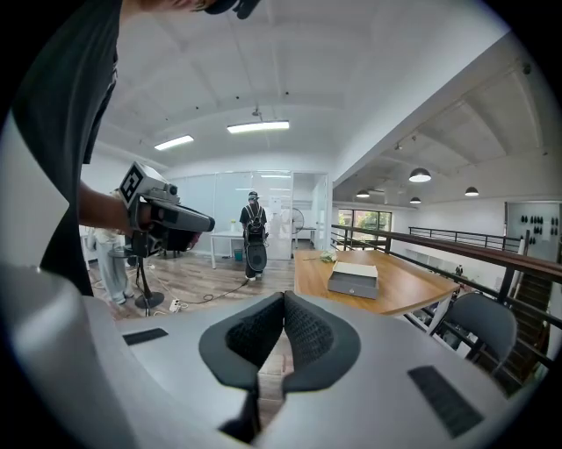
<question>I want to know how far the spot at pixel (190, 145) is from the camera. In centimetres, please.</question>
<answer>343.9 centimetres or so.</answer>
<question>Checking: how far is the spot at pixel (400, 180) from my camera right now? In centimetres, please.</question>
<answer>The spot at pixel (400, 180) sits about 497.7 centimetres away.</answer>
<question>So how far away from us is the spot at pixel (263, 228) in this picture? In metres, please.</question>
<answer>The depth is 2.365 metres.</answer>
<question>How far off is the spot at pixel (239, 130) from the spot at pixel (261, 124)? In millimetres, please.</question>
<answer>About 496 millimetres, straight-line.</answer>
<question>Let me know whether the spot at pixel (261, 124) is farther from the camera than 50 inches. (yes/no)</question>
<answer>yes</answer>
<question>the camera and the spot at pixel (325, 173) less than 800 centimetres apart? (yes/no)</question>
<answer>yes</answer>
